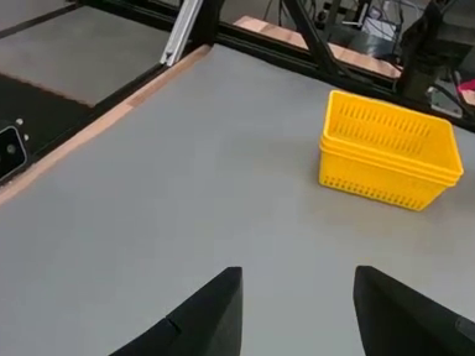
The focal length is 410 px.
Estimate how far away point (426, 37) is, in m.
0.556
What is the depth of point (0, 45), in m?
2.230
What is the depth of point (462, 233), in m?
0.457
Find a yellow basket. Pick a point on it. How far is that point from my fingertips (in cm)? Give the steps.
Where the fingertips would meet: at (310, 288), depth: about 10.9 cm
Yellow basket: at (390, 156), depth: about 41.1 cm
Forward = object depth - fingertip depth = 41.1 - 10.9 = 30.2 cm
Right of the fingertips: about 11.0 cm
Down from the fingertips: about -8.3 cm
Straight-line distance = sqrt(forward^2 + right^2 + down^2) = sqrt(30.2^2 + 11.0^2 + (-8.3)^2) = 33.2 cm
